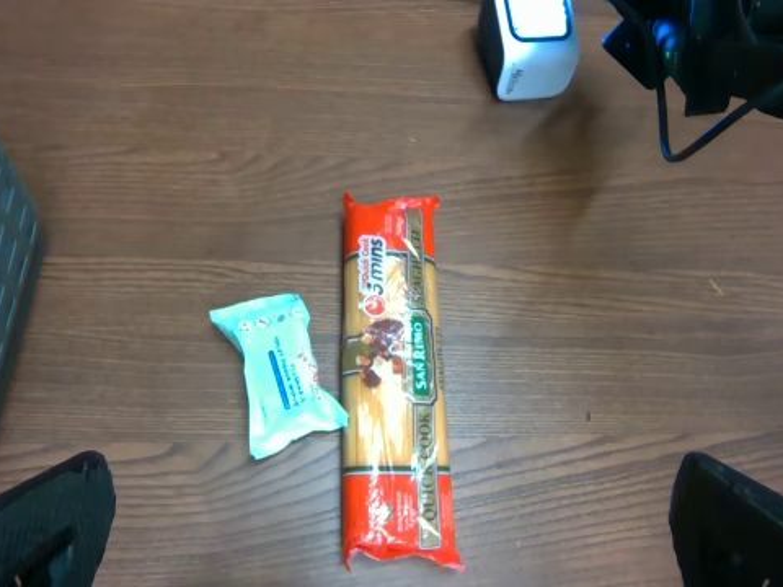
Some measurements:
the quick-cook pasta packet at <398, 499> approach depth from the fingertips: 8.3 in
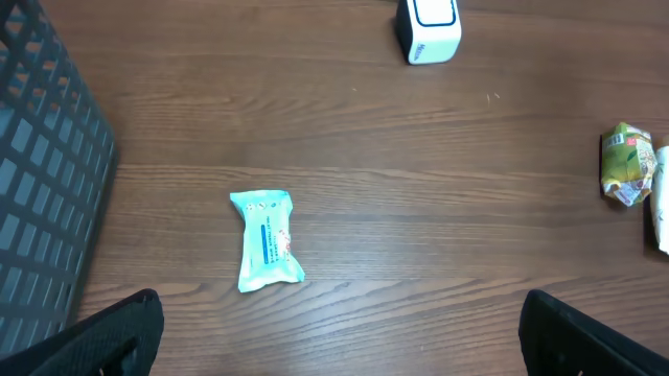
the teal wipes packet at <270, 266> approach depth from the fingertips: 9.7 in
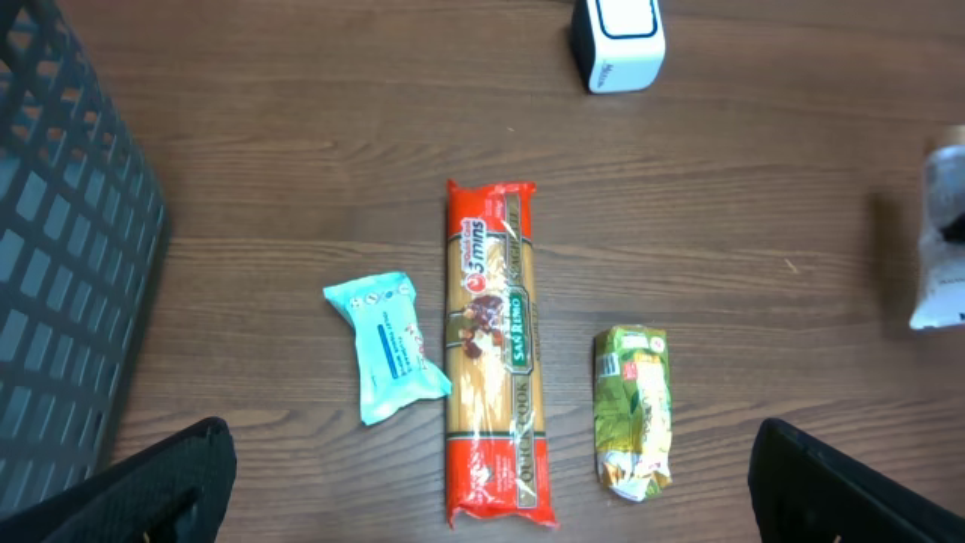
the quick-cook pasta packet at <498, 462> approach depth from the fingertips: 8.3 in
